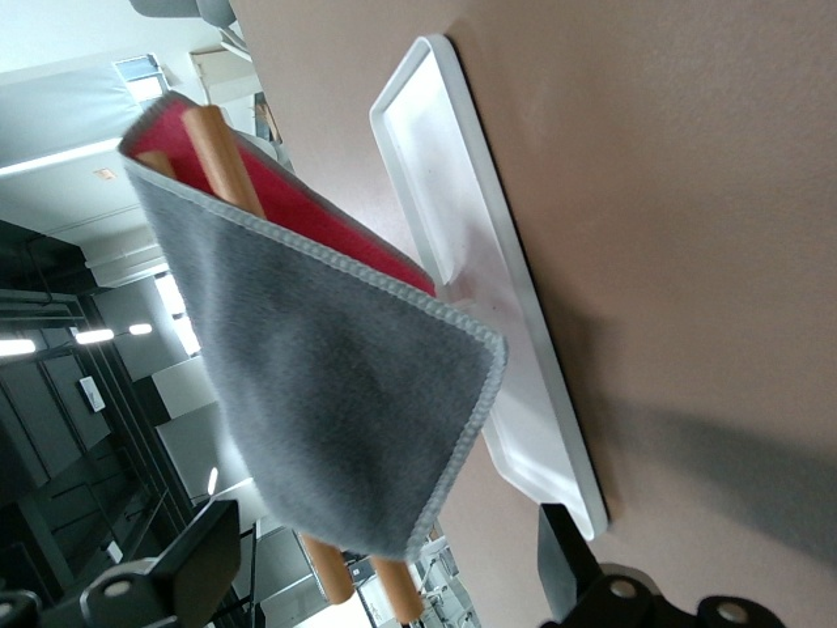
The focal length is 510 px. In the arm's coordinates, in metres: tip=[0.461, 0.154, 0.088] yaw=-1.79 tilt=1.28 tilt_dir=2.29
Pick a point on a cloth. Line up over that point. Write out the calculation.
Cloth: at (358, 386)
Where the gripper would land: (613, 390)
Error right in the picture ≈ -0.046 m
Error up in the picture ≈ -0.001 m
Picture right, in the arm's axes = (cos(yaw), sin(yaw)) = (cos(-1.79), sin(-1.79)) = (-0.217, -0.976)
Picture up, in the arm's axes = (-sin(yaw), cos(yaw)) = (0.976, -0.217)
Move = error right * picture right + error up * picture up = -0.046 * (-0.217, -0.976) + (-0.001) * (0.976, -0.217) = (0.009, 0.045) m
New position = tip + move = (0.461, 0.154) + (0.009, 0.045) = (0.470, 0.199) m
Distance to move = sqrt(0.009^2 + 0.045^2) = 0.046 m
Lined up already (within 0.02 m)? 0.046 >= 0.02, so no
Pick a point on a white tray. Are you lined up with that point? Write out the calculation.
White tray: at (425, 123)
Where the gripper would land: (613, 390)
Error right in the picture ≈ -0.143 m
Error up in the picture ≈ 0.026 m
Picture right, in the arm's axes = (cos(yaw), sin(yaw)) = (cos(-1.79), sin(-1.79)) = (-0.217, -0.976)
Picture up, in the arm's axes = (-sin(yaw), cos(yaw)) = (0.976, -0.217)
Move = error right * picture right + error up * picture up = -0.143 * (-0.217, -0.976) + 0.026 * (0.976, -0.217) = (0.056, 0.134) m
New position = tip + move = (0.461, 0.154) + (0.056, 0.134) = (0.517, 0.288) m
Distance to move = sqrt(0.056^2 + 0.134^2) = 0.145 m
Lined up (within 0.02 m)? 0.145 >= 0.02, so no
